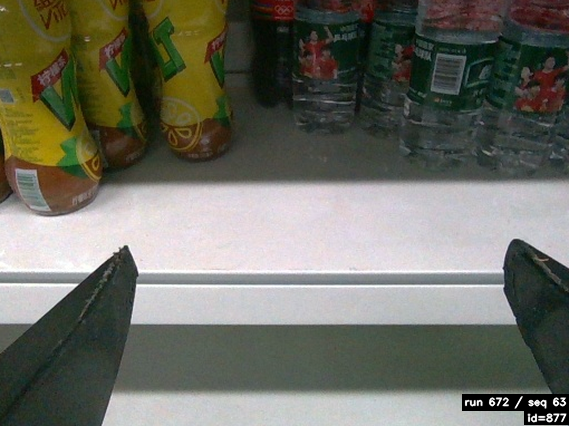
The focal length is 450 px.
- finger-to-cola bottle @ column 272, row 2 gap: 40 cm
